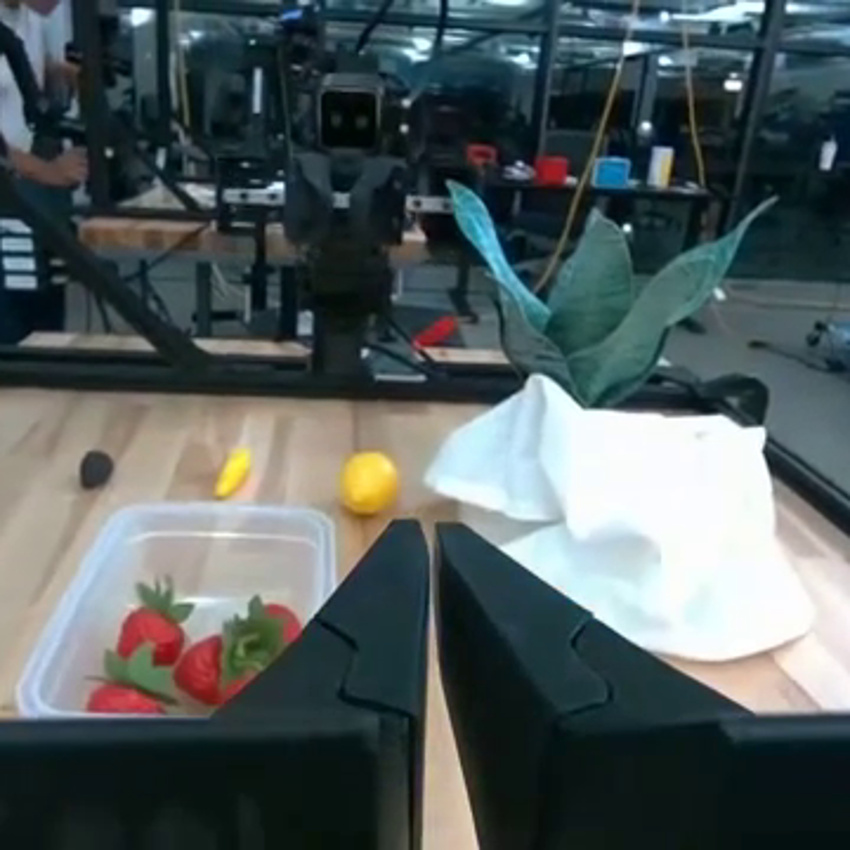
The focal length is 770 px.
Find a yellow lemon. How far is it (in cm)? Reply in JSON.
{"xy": [369, 473], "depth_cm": 52.1}
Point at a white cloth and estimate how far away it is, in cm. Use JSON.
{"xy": [617, 497], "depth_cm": 42.0}
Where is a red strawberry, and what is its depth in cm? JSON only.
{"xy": [197, 674], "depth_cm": 33.1}
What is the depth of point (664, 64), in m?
4.275
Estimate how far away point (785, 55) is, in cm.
423.1
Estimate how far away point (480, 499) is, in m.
0.467
